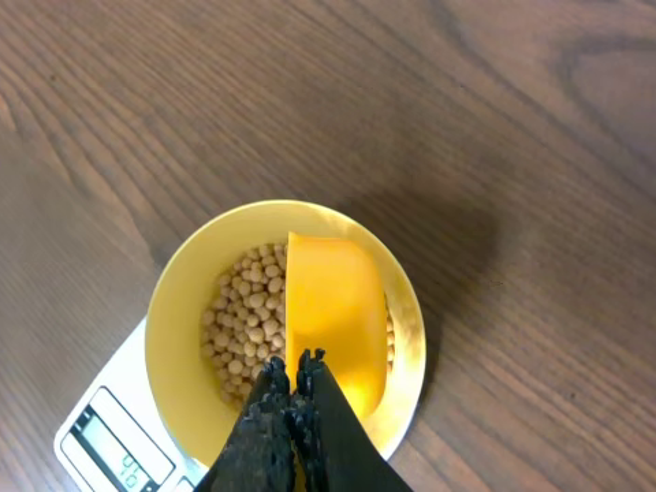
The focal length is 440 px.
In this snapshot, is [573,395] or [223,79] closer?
[573,395]

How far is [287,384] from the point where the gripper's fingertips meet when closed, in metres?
0.010

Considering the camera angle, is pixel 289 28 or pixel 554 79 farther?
pixel 289 28

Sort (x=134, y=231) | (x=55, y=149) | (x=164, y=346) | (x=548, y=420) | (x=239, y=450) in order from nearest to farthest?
(x=239, y=450) < (x=164, y=346) < (x=548, y=420) < (x=134, y=231) < (x=55, y=149)

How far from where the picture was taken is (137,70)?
12.21 inches

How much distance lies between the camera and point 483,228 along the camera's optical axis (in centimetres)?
25.7

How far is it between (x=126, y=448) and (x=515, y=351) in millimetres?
226

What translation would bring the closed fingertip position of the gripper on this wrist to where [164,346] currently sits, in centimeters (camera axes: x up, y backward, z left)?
(-1.2, -10.4, 6.5)

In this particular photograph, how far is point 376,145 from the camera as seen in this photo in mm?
274

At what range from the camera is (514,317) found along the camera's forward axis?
9.77 inches

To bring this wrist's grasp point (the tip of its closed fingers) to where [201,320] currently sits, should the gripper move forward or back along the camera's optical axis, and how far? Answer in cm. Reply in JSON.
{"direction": "forward", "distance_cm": 12.6}

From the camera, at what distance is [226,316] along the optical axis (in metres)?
0.220

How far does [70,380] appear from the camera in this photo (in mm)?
283

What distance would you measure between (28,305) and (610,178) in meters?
0.375

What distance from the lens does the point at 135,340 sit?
255mm

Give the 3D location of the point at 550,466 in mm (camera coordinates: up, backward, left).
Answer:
(-111, -236, -111)

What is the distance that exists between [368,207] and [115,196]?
0.576ft

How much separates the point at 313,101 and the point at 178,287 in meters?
0.152

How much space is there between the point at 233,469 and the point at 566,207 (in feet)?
0.802

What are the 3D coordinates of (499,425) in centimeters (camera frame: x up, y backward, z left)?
(-9.4, -24.2, -8.9)

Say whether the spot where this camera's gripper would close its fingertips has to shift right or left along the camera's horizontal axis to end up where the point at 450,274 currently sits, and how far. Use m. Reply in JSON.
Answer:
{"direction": "right", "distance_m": 0.078}

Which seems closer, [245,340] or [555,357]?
[245,340]

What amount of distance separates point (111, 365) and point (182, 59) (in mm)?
213

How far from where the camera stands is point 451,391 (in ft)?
0.812

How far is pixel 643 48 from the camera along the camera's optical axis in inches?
10.19

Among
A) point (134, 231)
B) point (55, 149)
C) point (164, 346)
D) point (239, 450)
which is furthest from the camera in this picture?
point (55, 149)

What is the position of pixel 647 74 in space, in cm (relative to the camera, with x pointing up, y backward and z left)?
(9.3, -25.7, -17.1)
